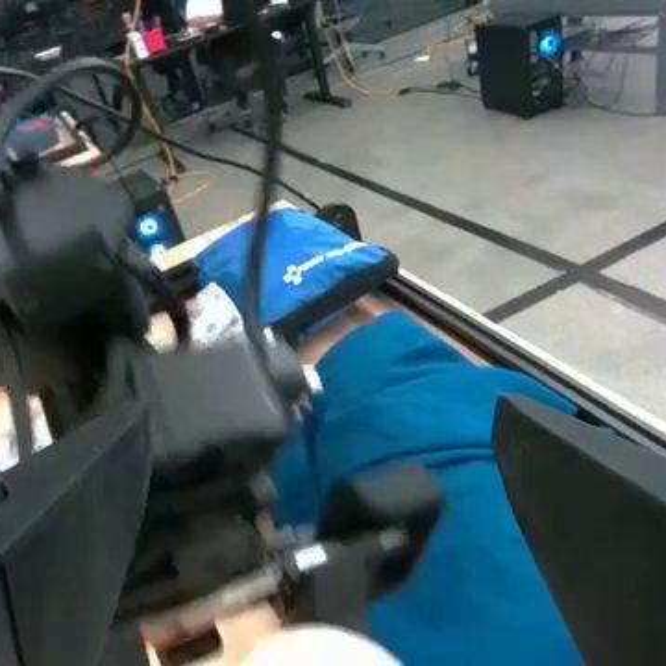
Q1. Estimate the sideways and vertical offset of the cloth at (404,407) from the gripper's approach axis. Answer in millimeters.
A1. Right by 69mm, down by 127mm.

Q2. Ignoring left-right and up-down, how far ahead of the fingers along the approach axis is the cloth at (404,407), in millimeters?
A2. ~252mm.

